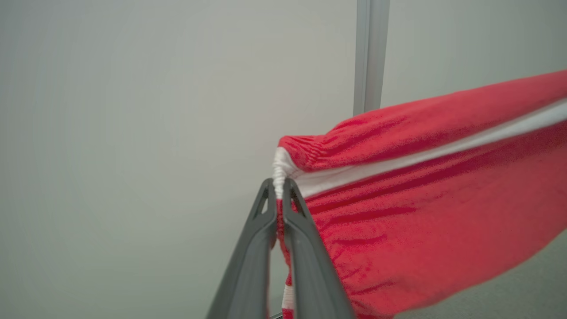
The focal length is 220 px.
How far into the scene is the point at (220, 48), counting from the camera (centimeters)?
31.0 cm
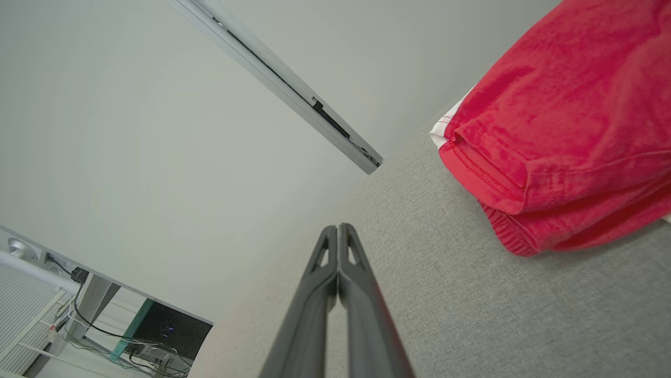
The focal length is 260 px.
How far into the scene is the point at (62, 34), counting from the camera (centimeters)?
55.9 cm
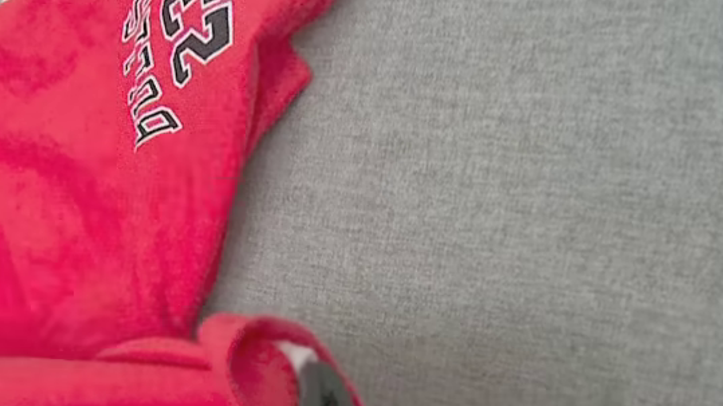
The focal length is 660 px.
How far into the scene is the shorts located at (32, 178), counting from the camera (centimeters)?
26.3 cm
